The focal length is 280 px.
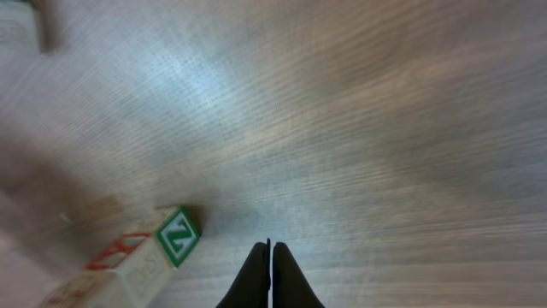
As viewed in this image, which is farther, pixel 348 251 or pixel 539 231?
pixel 348 251

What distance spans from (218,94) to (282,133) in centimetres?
3.9

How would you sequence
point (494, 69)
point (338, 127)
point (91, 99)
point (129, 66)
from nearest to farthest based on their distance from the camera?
point (494, 69) < point (338, 127) < point (129, 66) < point (91, 99)

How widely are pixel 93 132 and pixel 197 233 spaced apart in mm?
101

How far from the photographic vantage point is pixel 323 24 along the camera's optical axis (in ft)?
0.37

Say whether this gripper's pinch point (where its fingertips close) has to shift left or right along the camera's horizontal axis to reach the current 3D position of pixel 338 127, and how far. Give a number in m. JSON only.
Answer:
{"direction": "right", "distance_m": 0.032}

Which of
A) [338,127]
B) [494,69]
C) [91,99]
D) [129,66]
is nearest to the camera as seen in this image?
[494,69]

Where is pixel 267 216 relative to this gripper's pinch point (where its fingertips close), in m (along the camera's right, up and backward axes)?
(-0.002, -0.003, -0.072)

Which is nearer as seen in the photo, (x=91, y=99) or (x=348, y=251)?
(x=348, y=251)

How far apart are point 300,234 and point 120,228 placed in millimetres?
157

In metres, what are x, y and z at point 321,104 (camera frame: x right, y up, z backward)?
(0.023, 0.022, -0.127)

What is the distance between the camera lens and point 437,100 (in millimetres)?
111

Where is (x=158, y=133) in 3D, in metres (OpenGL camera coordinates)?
(-0.069, 0.012, -0.170)

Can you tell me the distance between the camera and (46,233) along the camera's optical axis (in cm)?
28.1

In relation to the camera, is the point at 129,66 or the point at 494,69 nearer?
the point at 494,69

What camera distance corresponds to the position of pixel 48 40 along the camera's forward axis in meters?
0.17

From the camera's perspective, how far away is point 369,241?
0.15 metres

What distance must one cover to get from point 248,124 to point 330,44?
56 mm

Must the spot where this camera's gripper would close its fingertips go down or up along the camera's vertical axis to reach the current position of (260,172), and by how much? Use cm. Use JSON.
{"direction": "up", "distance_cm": 2.4}

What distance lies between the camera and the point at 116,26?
148 mm

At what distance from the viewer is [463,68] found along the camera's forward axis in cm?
10.3

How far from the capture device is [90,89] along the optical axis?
0.572ft

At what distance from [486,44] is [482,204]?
6.8cm

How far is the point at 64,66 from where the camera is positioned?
0.571 feet

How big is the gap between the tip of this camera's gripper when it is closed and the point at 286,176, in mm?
61

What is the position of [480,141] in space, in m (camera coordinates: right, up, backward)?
(0.085, 0.005, -0.111)

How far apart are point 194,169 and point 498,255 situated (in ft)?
0.54
